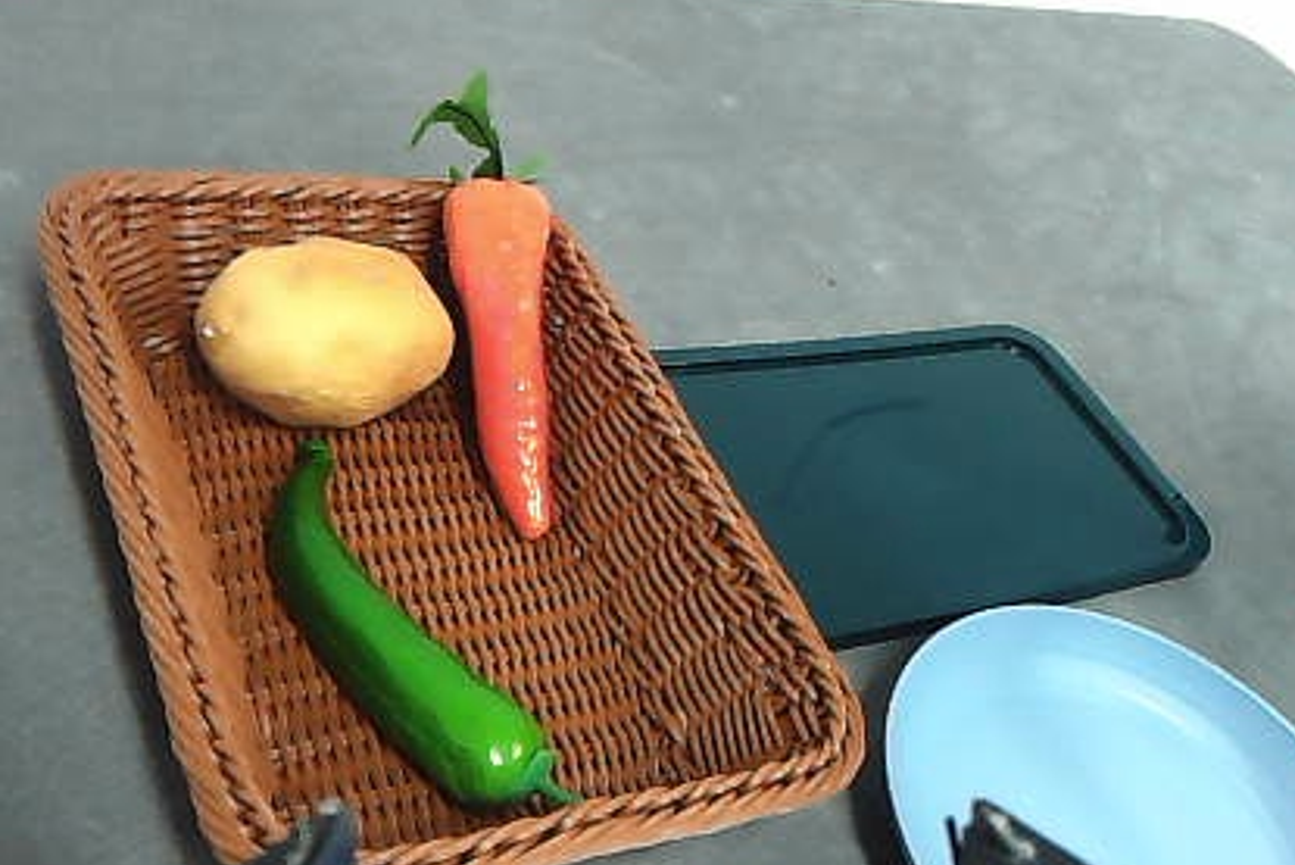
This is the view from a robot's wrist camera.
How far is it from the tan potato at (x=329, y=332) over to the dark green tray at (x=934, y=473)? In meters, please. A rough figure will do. about 0.28 meters
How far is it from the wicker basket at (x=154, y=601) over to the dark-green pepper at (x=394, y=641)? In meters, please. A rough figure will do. about 0.07 meters
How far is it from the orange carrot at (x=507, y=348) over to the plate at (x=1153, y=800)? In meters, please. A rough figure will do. about 0.29 meters
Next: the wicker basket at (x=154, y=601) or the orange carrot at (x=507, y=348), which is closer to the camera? the wicker basket
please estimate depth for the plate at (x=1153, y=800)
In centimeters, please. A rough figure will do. about 53 centimeters
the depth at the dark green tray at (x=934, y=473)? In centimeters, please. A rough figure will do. about 62 centimeters
